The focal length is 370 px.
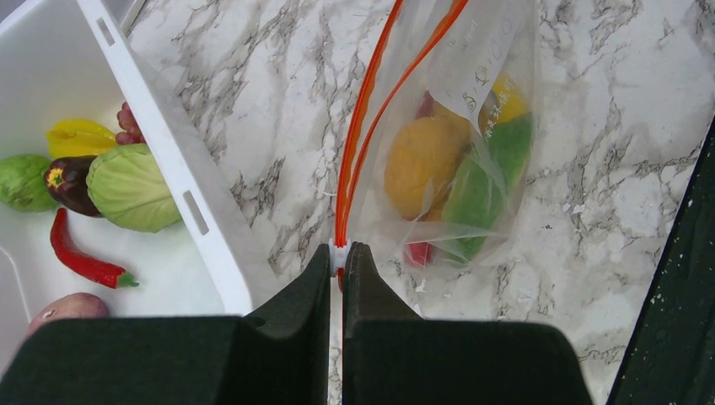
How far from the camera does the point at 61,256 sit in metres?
0.427

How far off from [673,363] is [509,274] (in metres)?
0.140

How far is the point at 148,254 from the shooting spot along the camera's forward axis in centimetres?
43.2

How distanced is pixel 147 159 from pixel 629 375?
48.2cm

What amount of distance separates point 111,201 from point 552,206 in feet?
1.392

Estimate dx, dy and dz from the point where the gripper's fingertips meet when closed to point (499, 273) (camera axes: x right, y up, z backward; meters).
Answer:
(0.137, -0.044, -0.192)

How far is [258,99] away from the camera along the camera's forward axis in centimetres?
44.9

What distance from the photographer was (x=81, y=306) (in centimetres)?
38.7

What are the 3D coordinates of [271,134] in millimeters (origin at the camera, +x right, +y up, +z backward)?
(-107, 86, -434)

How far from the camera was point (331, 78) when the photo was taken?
0.431 meters

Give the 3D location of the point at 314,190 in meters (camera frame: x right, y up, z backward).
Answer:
(-0.051, 0.019, -0.404)

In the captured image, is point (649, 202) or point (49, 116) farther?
point (49, 116)

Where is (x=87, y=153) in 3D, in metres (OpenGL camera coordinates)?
(-0.332, 0.065, -0.438)

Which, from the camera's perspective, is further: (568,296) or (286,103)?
(286,103)

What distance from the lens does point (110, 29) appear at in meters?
0.327

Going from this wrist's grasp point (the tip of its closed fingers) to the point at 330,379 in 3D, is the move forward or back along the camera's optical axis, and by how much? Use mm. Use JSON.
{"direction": "back", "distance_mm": 73}

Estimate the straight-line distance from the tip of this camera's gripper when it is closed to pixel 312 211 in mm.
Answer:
255

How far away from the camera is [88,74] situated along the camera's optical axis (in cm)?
43.2

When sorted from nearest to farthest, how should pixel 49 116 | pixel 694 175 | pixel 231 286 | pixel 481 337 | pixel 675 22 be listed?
pixel 481 337 → pixel 231 286 → pixel 694 175 → pixel 675 22 → pixel 49 116

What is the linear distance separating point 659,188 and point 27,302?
676 millimetres

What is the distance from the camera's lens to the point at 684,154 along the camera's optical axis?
326 mm

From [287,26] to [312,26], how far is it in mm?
35

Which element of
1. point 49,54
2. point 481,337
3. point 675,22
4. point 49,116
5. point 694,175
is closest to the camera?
point 481,337

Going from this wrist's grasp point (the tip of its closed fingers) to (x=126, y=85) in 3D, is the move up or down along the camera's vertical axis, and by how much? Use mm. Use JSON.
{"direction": "up", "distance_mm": 122}

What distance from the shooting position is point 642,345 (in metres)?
0.302

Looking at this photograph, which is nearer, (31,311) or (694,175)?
(694,175)
